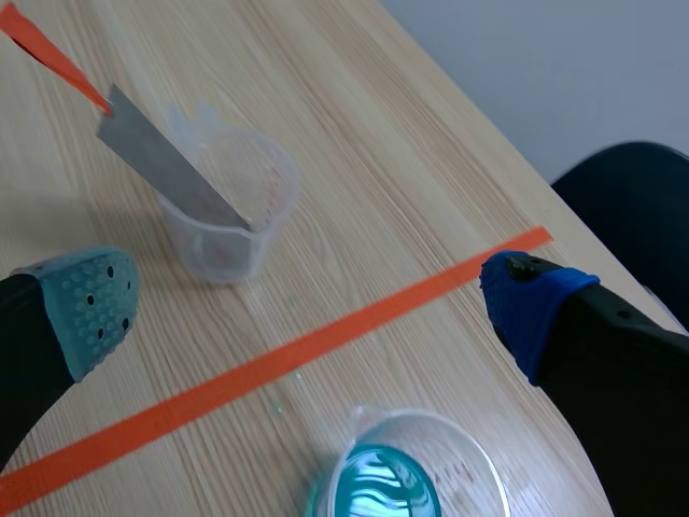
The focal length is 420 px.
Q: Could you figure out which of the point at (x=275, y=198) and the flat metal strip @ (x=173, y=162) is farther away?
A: the point at (x=275, y=198)
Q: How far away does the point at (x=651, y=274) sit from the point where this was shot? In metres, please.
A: 0.497m
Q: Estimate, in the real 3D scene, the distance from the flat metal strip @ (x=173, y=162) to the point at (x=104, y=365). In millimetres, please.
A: 140mm
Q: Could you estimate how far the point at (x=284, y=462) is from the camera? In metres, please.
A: 0.269m
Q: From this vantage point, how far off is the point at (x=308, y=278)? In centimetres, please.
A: 34.5cm
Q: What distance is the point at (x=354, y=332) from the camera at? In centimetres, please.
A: 33.1cm
